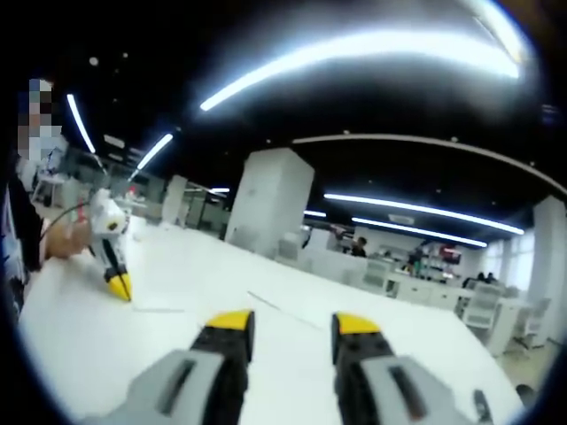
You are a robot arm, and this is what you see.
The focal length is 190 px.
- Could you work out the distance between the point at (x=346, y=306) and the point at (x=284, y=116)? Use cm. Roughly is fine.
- 274 cm.
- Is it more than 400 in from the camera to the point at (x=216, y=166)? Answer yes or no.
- No.
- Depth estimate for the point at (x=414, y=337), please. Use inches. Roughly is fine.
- 13 in.
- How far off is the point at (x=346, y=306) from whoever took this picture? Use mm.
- 532 mm.
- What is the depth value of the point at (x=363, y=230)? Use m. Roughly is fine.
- 4.53 m.
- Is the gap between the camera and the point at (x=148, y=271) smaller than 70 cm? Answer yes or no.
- Yes.
